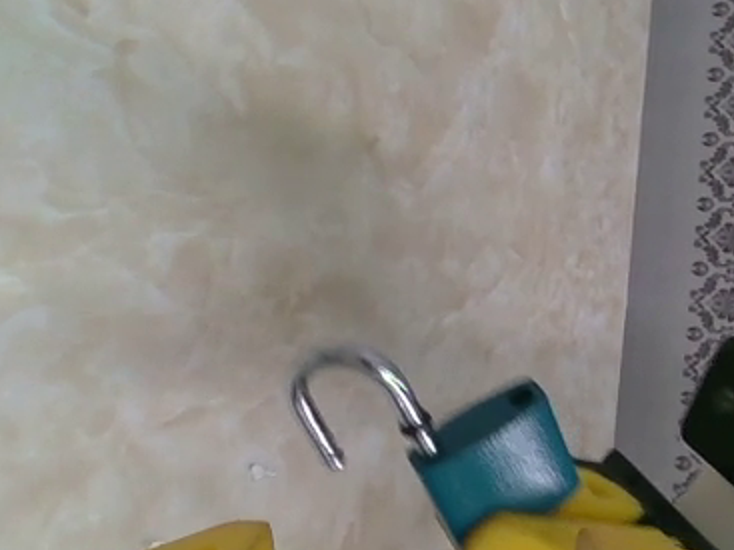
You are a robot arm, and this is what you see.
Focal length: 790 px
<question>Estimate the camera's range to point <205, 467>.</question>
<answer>around 29.8cm</answer>
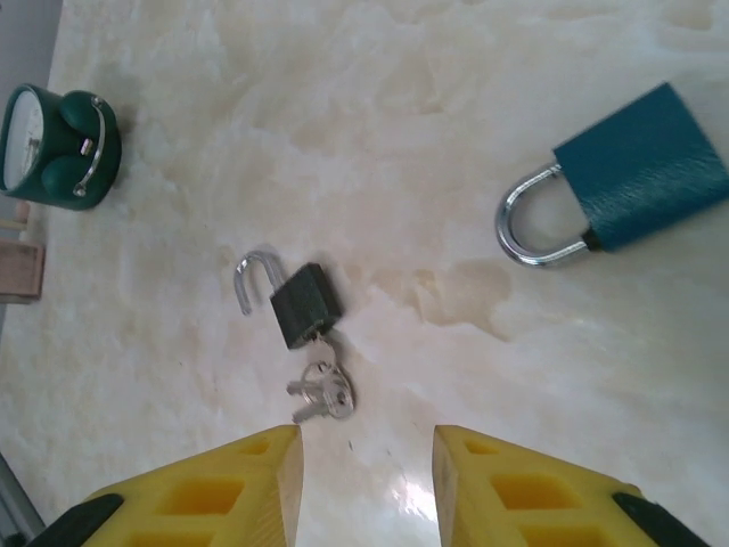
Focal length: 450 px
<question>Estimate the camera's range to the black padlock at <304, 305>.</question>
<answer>around 20.0cm</answer>
